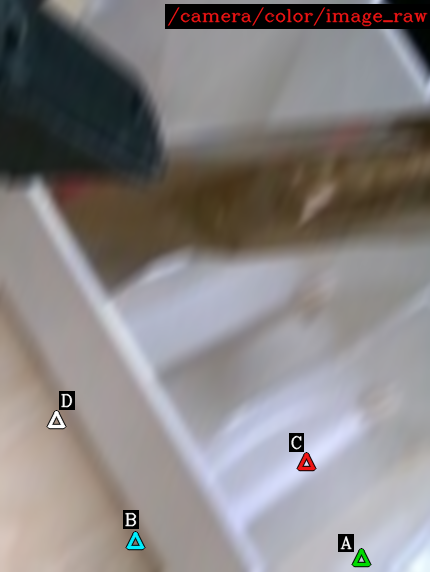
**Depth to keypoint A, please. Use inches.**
The depth is 10.9 inches.

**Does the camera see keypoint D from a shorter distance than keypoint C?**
yes

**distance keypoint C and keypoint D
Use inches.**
~4.0 inches

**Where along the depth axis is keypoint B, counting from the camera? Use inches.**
It's roughly 10.9 inches from the lens.

